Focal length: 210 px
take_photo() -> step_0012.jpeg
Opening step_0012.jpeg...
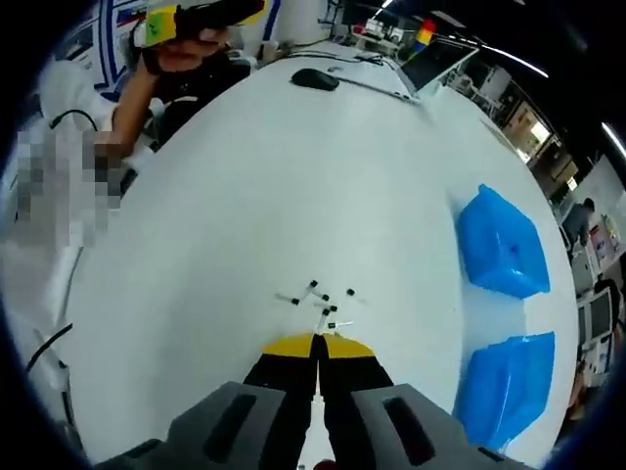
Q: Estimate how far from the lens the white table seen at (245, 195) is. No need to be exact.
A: 19cm
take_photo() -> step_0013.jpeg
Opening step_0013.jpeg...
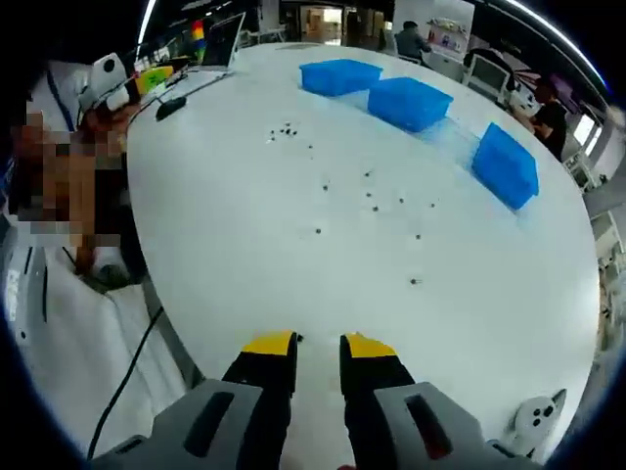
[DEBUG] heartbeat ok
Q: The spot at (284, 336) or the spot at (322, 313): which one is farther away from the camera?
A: the spot at (322, 313)
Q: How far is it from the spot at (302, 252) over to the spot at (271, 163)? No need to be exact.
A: 13cm
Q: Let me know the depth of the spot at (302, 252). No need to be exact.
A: 18cm
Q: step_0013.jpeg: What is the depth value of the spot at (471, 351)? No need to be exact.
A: 13cm
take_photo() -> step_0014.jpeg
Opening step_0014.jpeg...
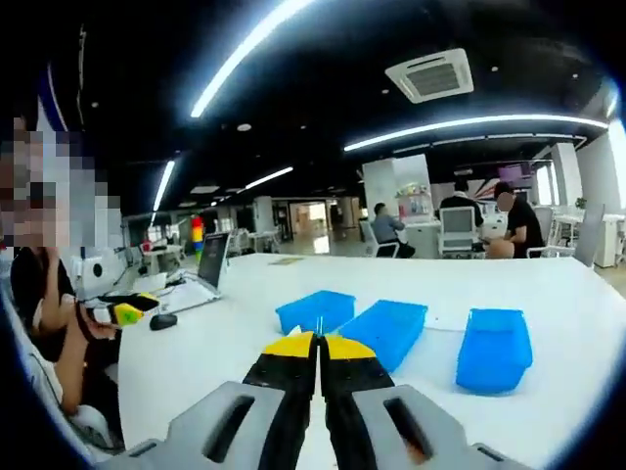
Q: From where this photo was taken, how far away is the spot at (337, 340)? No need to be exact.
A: 10cm
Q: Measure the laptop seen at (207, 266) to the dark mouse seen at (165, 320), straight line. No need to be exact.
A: 40cm
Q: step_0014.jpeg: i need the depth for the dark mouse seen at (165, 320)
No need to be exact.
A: 45cm
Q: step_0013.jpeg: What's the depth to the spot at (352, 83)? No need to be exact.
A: 35cm
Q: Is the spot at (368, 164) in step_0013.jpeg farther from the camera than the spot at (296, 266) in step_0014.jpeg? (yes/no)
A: no
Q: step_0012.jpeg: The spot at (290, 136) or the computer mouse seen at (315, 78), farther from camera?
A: the computer mouse seen at (315, 78)
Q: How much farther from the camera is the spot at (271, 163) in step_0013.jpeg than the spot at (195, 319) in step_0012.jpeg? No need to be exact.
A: 12cm
